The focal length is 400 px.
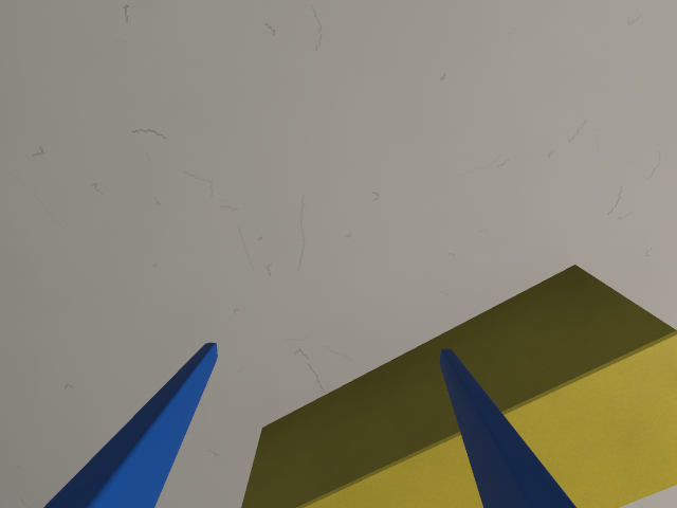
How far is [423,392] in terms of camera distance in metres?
0.145

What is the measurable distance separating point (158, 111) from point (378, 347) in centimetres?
12.5

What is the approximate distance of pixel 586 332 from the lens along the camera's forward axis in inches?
4.95

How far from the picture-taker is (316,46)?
134 millimetres

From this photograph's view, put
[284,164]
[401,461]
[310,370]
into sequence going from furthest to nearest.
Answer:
[310,370] → [284,164] → [401,461]

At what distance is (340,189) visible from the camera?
14.9cm

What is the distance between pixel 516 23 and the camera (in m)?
0.131

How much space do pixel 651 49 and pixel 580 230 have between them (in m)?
0.063

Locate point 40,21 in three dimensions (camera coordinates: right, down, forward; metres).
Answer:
(-0.099, -0.077, 0.132)

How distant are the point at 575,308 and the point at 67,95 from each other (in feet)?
0.630

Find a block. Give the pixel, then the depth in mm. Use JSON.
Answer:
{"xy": [540, 374], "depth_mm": 123}

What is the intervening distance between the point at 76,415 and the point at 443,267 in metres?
0.181

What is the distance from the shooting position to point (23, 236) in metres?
0.157

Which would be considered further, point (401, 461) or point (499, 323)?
point (499, 323)

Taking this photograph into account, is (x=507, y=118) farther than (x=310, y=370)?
No

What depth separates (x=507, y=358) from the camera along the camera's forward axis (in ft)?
0.445

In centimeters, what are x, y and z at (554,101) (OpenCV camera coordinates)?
(7.5, -5.3, 13.8)

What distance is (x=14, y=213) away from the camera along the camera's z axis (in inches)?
6.07
